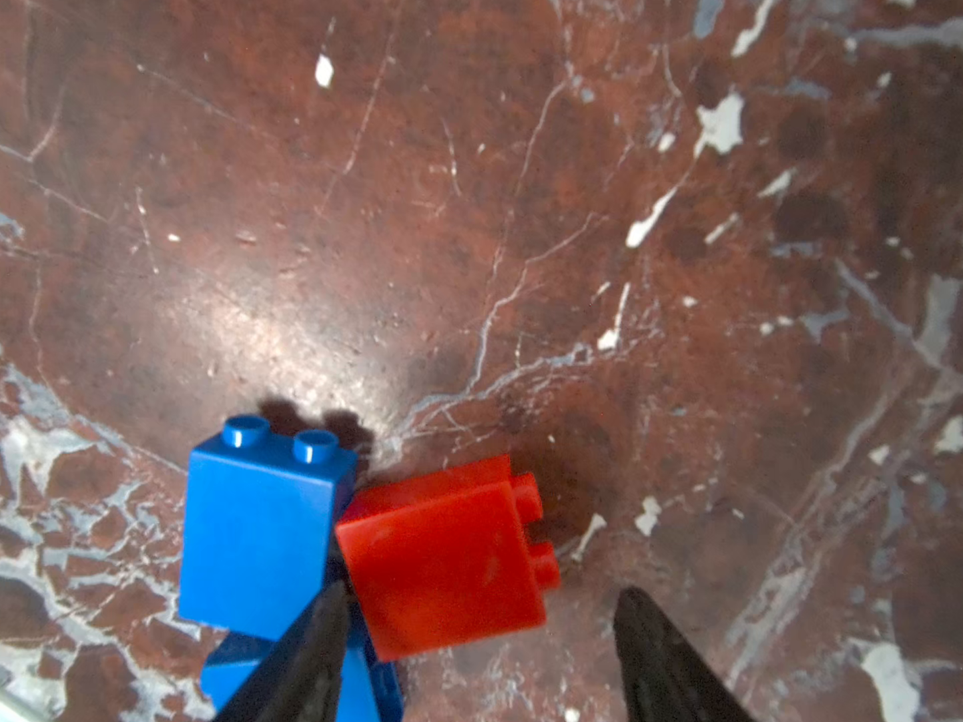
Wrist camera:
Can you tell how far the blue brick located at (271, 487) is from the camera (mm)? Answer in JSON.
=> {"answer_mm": 94}
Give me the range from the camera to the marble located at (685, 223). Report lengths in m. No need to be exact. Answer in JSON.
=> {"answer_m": 0.10}
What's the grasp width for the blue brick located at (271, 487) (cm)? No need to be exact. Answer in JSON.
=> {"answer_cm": 3}
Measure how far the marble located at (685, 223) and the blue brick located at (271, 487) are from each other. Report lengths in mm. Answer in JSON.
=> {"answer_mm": 101}
